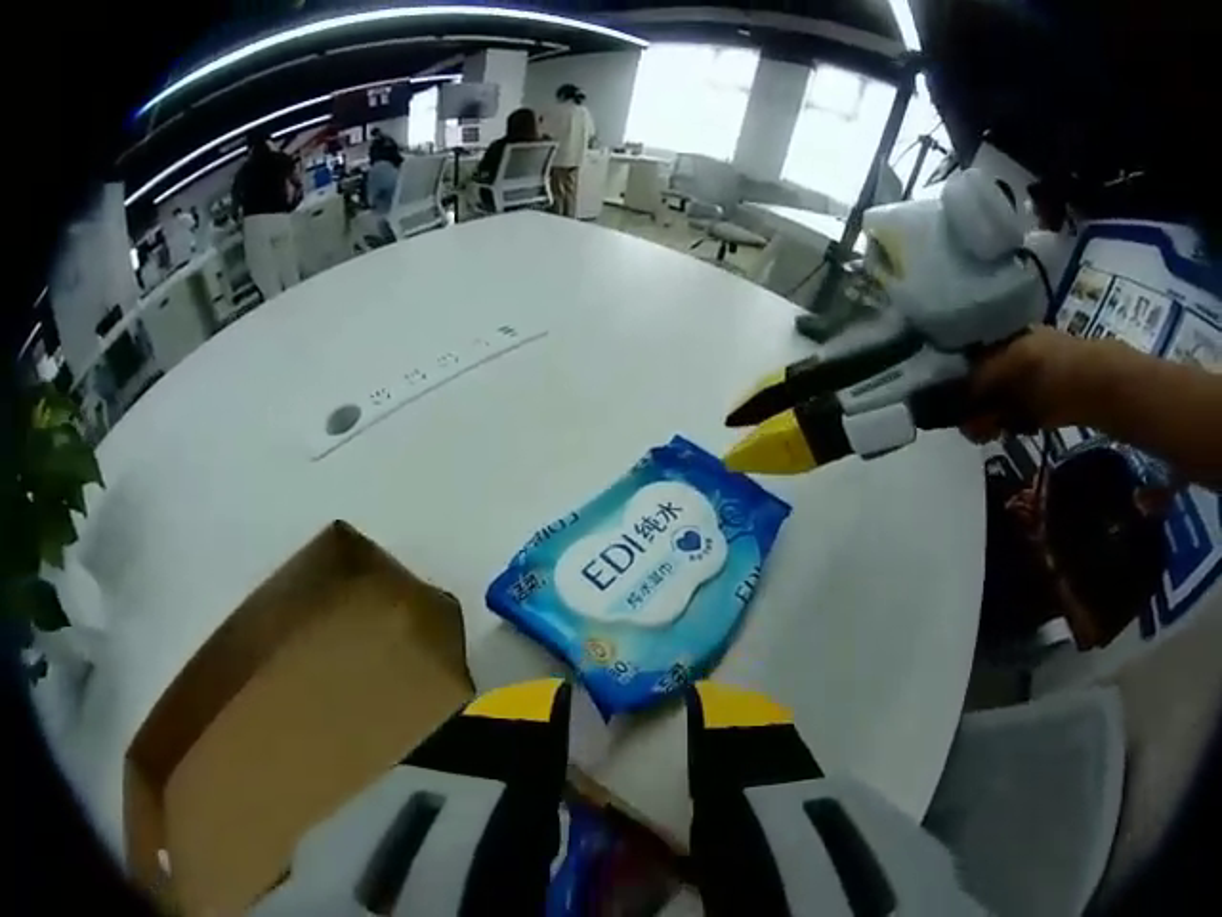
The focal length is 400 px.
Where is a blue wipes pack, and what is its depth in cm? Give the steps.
Position in the image: (634, 587)
Opposite edges: (584, 505), (728, 639)
Apparent size = √((728 − 584)² + (639 − 505)²) = 197 px
True size ≈ 11.5 cm
Depth = focal length × true size ÷ apparent size = 400 × 11.5 ÷ 197 = 23.4 cm
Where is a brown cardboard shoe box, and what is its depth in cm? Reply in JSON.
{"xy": [333, 669], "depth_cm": 18.2}
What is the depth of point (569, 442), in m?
0.33
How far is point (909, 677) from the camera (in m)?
0.24
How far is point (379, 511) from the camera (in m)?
0.26
